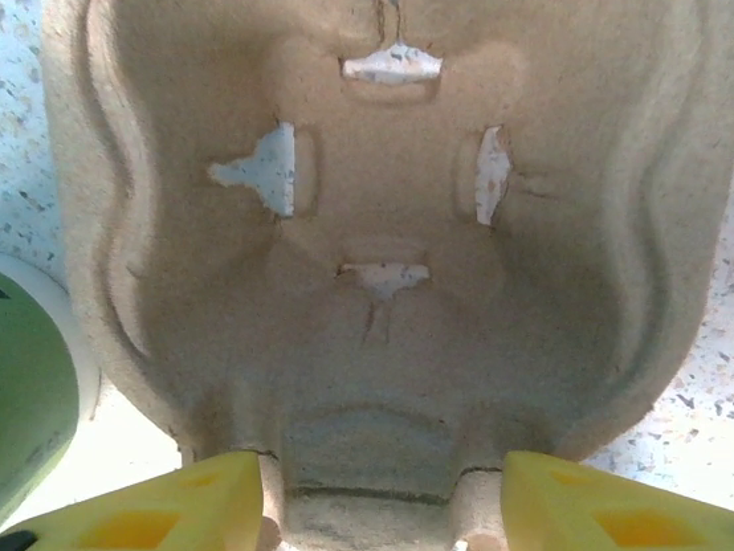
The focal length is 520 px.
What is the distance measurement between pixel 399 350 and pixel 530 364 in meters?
0.025

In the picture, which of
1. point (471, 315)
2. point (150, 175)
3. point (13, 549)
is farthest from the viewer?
point (471, 315)

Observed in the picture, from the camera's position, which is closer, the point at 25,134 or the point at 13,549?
the point at 13,549

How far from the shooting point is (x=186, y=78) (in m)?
0.092

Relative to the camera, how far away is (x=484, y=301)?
11.5cm

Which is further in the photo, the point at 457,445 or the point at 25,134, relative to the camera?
the point at 25,134

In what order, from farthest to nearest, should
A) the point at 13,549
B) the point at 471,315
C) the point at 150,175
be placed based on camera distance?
the point at 471,315 → the point at 150,175 → the point at 13,549

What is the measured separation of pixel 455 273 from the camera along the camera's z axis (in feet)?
0.400

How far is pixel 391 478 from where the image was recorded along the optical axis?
0.088 metres

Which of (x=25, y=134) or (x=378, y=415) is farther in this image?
(x=25, y=134)

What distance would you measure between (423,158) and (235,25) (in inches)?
1.88

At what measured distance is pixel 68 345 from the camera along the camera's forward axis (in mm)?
125

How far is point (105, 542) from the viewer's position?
69mm

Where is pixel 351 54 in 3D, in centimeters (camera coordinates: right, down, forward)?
(-0.3, -4.8, 11.4)

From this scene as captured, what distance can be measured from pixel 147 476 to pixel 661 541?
0.423 feet

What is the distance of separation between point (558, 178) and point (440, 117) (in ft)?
0.112

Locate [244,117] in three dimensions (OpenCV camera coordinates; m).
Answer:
(-0.026, -0.033, 0.109)

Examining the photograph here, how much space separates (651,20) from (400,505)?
8.5 cm

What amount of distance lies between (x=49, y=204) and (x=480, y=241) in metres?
0.106

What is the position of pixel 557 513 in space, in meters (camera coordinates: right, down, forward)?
(0.025, 0.031, 0.067)

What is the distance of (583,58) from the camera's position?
0.087 m

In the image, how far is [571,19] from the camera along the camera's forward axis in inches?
3.42

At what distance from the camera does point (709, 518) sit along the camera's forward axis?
65 millimetres
